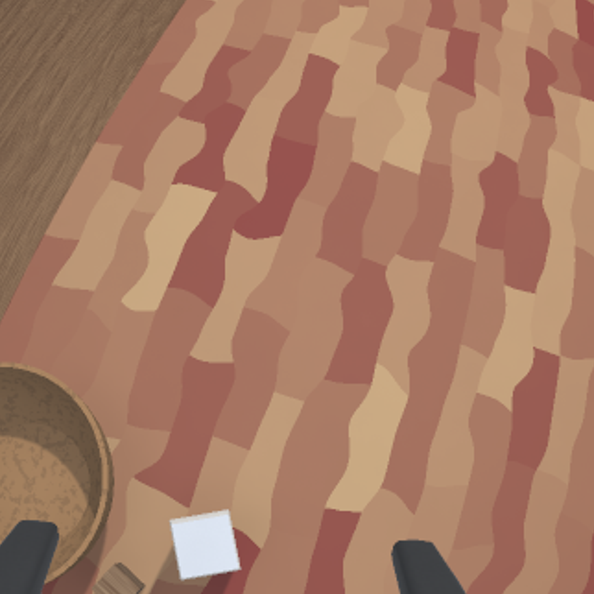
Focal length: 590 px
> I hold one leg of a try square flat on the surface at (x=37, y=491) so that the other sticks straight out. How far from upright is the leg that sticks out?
0°
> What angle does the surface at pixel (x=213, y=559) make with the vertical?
90°
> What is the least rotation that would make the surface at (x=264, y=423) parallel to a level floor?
0°
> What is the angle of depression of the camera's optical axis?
67°
